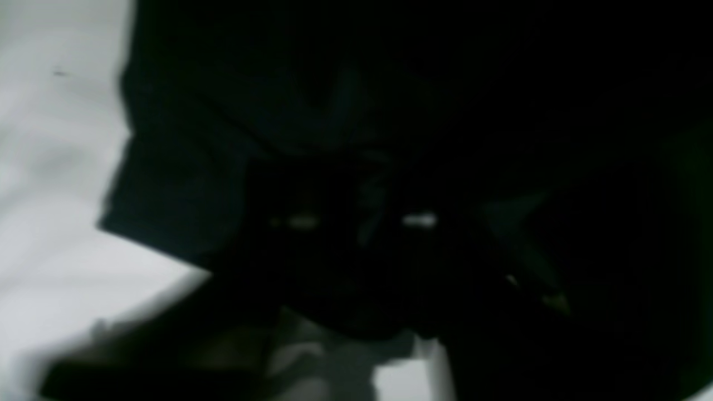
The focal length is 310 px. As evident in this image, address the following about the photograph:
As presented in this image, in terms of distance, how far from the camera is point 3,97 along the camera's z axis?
11.2cm

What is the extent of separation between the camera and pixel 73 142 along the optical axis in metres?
0.124
